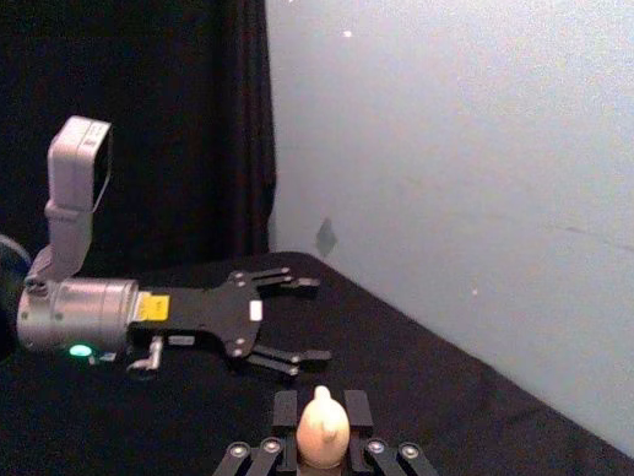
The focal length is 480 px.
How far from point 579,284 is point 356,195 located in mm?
363

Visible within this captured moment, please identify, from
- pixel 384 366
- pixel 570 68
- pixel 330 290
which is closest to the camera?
pixel 570 68

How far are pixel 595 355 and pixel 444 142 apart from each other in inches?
10.73

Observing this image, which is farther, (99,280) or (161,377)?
(161,377)

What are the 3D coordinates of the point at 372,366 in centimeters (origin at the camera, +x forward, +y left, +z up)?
(54.2, -6.2, -14.5)

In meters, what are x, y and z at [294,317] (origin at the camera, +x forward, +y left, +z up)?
(0.656, 0.030, -0.108)

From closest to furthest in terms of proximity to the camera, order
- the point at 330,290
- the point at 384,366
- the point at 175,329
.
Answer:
the point at 175,329 → the point at 384,366 → the point at 330,290

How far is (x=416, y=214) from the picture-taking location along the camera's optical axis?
62.9 centimetres

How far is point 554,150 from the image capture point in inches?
17.83

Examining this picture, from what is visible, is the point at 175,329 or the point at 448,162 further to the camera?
the point at 448,162

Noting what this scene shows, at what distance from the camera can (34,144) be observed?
2.660ft

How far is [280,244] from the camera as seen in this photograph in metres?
1.011

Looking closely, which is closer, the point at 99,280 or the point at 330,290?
the point at 99,280

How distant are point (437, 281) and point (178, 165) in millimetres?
564

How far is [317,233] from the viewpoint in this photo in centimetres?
86.6

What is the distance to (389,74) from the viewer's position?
63.8cm

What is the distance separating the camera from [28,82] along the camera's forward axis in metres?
0.787

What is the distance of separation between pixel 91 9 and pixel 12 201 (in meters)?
0.355

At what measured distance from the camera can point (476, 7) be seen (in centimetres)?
50.7

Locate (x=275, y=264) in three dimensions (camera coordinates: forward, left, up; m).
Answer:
(0.842, 0.073, -0.046)

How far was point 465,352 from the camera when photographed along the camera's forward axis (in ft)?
1.865

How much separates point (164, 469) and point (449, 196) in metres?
0.414

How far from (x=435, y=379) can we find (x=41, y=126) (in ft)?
2.458
